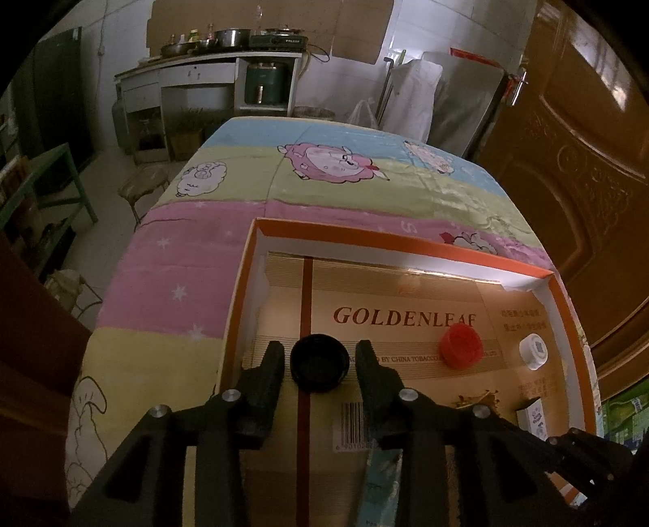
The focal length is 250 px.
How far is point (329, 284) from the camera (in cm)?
16.3
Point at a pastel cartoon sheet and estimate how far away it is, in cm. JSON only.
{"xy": [154, 346], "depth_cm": 11.8}
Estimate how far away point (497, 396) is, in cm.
12.9
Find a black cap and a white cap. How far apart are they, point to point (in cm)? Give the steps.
Black cap: pixel (319, 357), depth ≈ 12.5 cm
White cap: pixel (530, 352), depth ≈ 14.2 cm
Difference across the image ≈ 16.9 cm
Depth difference = 14.2 - 12.5 = 1.7 cm
Distance = √(difference across the image² + depth difference²) = √(16.9² + 1.7²) = 17.0 cm
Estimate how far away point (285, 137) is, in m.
0.305
